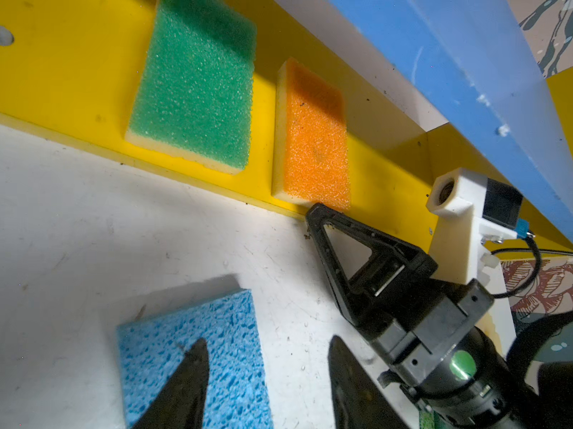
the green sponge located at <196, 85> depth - 14.3 cm.
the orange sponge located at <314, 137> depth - 20.1 cm.
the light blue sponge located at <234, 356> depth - 14.3 cm.
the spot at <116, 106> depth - 13.0 cm.
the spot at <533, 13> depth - 44.3 cm.
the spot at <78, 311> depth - 11.3 cm.
